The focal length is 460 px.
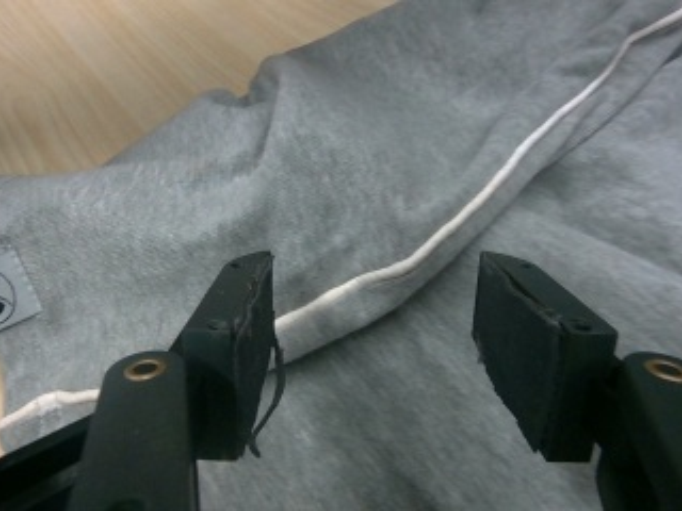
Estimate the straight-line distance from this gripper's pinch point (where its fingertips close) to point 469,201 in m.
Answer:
0.067

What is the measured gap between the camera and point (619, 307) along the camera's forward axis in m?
0.137

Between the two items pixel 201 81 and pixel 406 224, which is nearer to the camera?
pixel 406 224

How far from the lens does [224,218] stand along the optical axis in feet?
0.520

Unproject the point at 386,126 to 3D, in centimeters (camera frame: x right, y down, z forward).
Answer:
(1.8, -5.1, 18.3)

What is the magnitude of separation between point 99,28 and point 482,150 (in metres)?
0.201

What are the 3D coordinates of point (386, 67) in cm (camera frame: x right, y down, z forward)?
(1.9, -8.1, 19.8)

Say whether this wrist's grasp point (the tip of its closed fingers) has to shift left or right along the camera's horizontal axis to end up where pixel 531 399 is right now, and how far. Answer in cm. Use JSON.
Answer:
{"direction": "right", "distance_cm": 2.5}

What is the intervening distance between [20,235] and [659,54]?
0.242 meters

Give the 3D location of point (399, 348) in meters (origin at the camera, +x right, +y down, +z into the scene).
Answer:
(0.016, 0.026, 0.130)

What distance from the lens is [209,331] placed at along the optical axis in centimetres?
7.0

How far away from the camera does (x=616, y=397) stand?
0.226 ft

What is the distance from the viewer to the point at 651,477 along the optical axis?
56 millimetres

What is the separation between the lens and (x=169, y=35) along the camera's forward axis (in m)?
0.222

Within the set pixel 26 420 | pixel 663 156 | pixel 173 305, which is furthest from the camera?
pixel 663 156

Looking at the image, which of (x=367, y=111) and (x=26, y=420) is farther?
(x=367, y=111)

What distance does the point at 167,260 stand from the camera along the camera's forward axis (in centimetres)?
15.3

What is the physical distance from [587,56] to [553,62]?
0.042ft

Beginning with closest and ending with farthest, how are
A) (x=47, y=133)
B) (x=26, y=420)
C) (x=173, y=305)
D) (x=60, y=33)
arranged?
(x=26, y=420)
(x=173, y=305)
(x=47, y=133)
(x=60, y=33)

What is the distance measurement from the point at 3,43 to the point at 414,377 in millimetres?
269

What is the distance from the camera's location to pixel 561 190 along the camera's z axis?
17.1 cm

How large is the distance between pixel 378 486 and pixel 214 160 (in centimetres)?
12.2

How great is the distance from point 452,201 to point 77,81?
18.1cm

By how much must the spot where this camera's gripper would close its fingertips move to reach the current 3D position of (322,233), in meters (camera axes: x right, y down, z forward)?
(-0.013, -0.014, 0.046)

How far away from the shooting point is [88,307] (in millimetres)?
146

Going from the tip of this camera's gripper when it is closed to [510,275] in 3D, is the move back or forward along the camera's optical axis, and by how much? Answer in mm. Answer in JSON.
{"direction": "back", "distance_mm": 23}
